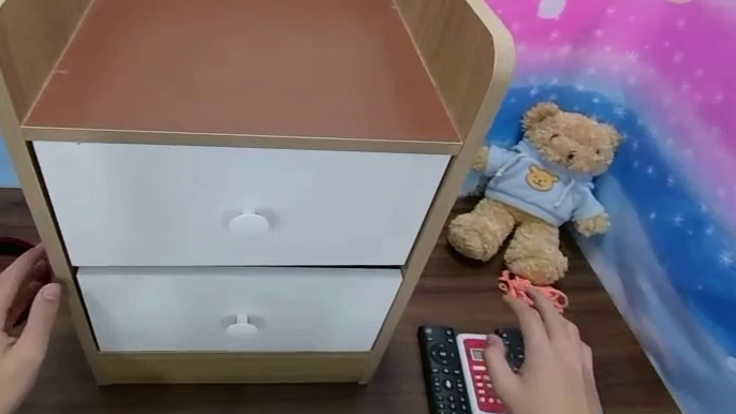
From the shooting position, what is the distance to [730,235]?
0.634 metres

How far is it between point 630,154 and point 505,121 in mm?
173

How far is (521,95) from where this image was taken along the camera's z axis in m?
0.818

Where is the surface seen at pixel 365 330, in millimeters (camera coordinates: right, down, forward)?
(-4, 134, 556)

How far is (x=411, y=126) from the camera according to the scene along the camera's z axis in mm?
371

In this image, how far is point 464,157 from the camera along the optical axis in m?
0.373

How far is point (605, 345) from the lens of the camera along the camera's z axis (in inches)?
30.55

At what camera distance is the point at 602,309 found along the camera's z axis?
0.818m

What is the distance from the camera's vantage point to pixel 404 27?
47.9 centimetres

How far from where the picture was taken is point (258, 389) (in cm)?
63.4

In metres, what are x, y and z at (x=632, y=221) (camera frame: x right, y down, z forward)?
(0.358, 0.018, 0.807)

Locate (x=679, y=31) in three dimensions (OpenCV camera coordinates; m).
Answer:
(0.382, -0.245, 0.705)

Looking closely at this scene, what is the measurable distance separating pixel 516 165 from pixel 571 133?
8.9 cm

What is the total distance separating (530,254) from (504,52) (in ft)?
1.686

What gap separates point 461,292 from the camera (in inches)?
31.27
